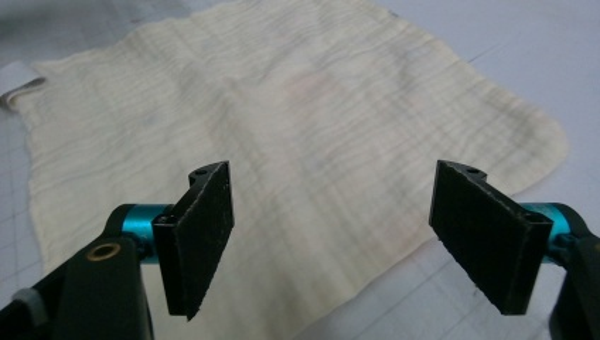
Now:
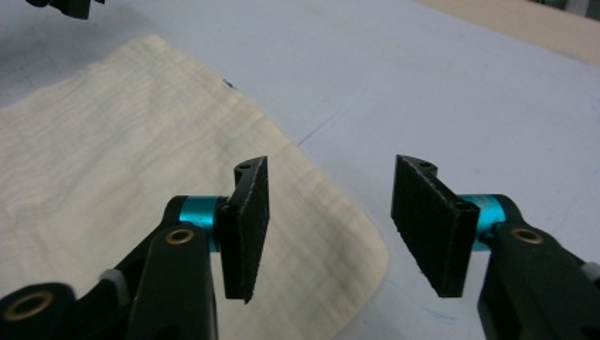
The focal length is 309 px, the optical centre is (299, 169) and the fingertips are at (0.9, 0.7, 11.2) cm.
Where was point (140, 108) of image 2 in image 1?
[314, 24]
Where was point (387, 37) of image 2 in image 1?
out of view
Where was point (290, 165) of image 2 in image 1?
[464, 74]
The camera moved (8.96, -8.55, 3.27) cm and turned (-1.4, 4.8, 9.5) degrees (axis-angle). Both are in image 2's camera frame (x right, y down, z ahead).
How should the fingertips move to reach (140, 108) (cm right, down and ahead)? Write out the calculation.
Same point in image 1: (314, 24)
Lens distortion: small
With the camera's turn undone = (314, 24) rotated by (1.4, -4.8, -9.5) degrees = (263, 16)
Shift in x = 263 - 140 = 123 px
Pixels from centre = 263 - 299 = -36 px
Depth = (focal length * move right - pixels from centre * move ahead) / shift = (309 * 8.96 - (-36) * 3.27) / 123 = (2768.64 - (-117.72)) / 123 = 2886.36 / 123 = 23.5 cm
Right of the camera = (x - centre x) * depth / focal length = (140 - 299) * 23.5 / 309 = -12.1 cm
Down from the camera = (y - centre y) * depth / focal length = (108 - 169) * 23.5 / 309 = -4.6 cm
From the fingertips = (right, down, depth) - fingertips = (-12.1, -4.6, 23.5) - (0.9, 0.7, 11.2) = (-13.0, -5.3, 12.3) cm
Between the fingers? no
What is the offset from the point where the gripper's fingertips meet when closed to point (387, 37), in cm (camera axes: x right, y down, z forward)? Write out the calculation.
Same point in image 1: out of view, so can't triangulate
Estimated depth ~ 24.6 cm
Right of the camera = (x - centre x) * depth / focal length = (387 - 299) * 24.6 / 309 = 7.0 cm
Down from the camera = (y - centre y) * depth / focal length = (37 - 169) * 24.6 / 309 = -10.5 cm
From the fingertips = (right, down, depth) - fingertips = (7.0, -10.5, 24.6) - (0.9, 0.7, 11.2) = (6.1, -11.2, 13.4) cm
Between the fingers? no
